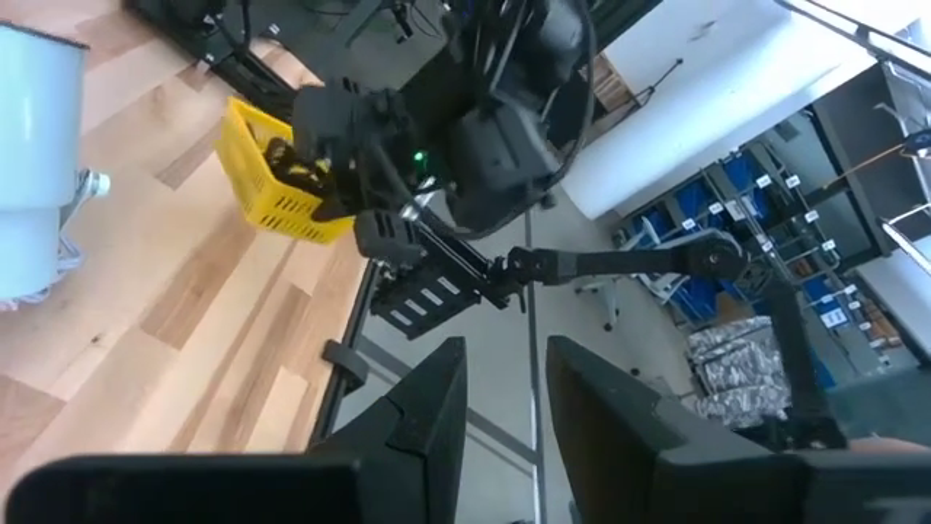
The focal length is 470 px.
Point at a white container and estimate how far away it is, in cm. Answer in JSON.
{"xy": [40, 57], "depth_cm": 24.2}
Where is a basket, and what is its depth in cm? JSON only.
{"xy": [280, 205], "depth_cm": 41.7}
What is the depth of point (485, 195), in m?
0.314
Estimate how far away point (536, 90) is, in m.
0.336
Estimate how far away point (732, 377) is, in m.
3.028
